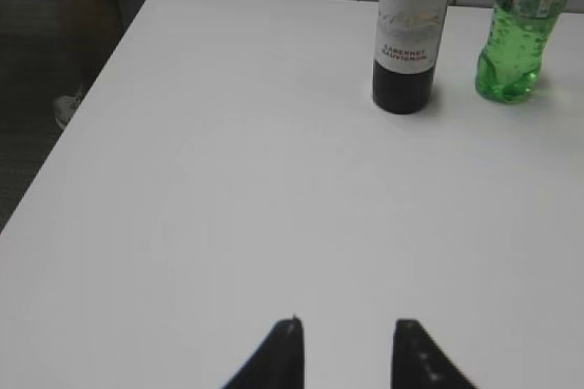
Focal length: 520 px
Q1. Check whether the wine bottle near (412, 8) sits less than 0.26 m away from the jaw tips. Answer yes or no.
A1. No.

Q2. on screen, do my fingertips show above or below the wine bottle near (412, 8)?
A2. Below.

